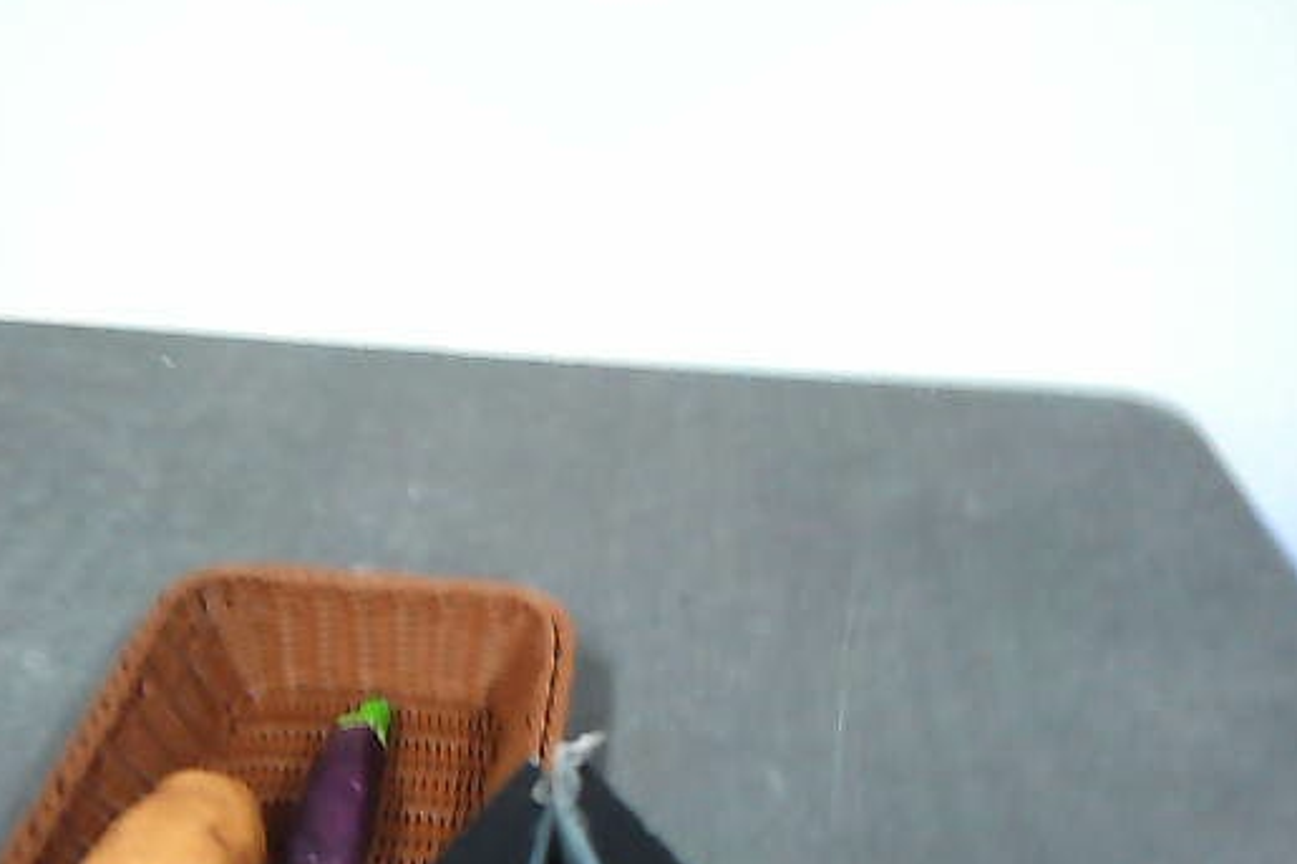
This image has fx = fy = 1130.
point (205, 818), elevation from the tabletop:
6.9 cm
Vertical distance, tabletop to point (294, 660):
2.1 cm
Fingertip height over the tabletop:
30.3 cm
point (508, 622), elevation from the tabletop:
5.2 cm
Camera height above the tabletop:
40.7 cm
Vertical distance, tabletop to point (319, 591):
5.9 cm
